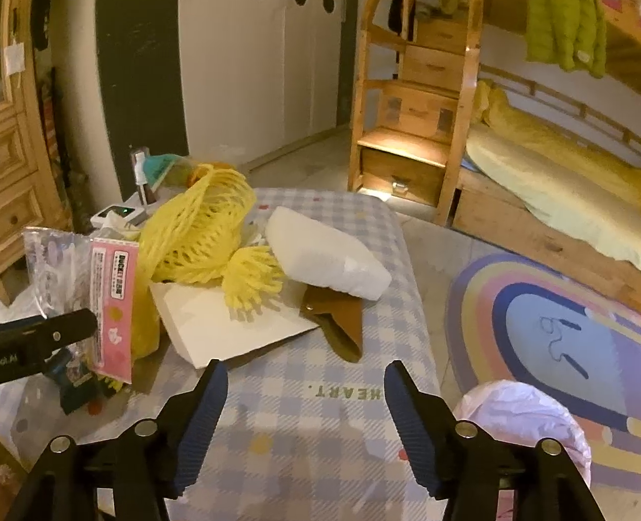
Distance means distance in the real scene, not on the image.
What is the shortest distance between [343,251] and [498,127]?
1.955 m

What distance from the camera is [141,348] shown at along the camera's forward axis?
0.643 ft

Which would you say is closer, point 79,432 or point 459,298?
point 79,432

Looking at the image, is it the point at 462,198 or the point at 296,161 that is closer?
the point at 462,198

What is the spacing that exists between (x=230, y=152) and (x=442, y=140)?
3.563 feet

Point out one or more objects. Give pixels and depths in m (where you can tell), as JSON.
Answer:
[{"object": "rainbow rug", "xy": [580, 350]}, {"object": "netting", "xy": [200, 229], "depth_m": 0.226}, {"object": "pink bag", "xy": [524, 416], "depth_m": 0.380}]

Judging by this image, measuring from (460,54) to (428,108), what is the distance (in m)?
0.544

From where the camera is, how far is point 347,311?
0.835 feet

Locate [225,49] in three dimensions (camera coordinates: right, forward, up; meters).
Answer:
(-0.427, 1.182, 1.006)

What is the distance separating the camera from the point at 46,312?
16.6 centimetres

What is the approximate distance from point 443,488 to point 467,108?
4.154ft

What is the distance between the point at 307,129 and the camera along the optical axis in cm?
209.9

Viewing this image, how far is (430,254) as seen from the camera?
3.702 feet

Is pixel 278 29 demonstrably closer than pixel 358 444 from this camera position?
No

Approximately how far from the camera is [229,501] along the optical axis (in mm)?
141

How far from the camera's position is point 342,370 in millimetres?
230

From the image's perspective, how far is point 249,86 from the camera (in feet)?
4.703

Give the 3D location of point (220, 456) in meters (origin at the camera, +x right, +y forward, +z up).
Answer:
(-0.064, 0.166, -0.126)
